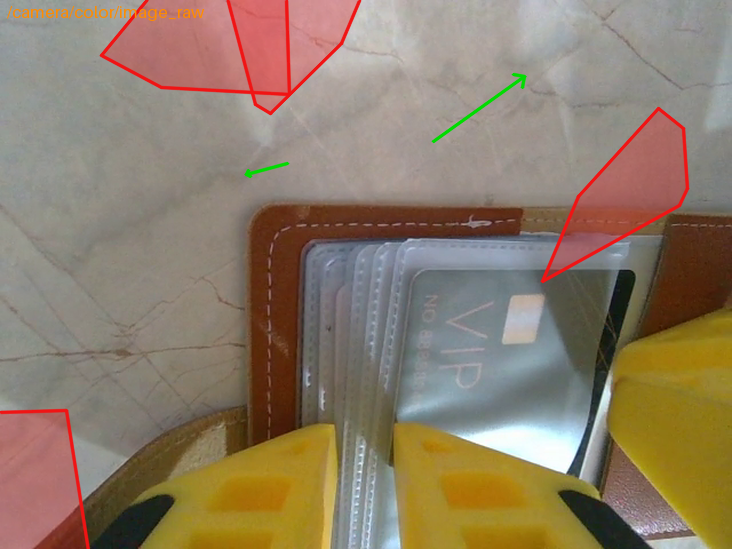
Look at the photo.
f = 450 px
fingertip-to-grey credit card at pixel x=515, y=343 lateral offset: 3.1 centimetres right
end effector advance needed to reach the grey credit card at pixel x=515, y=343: 0.9 centimetres
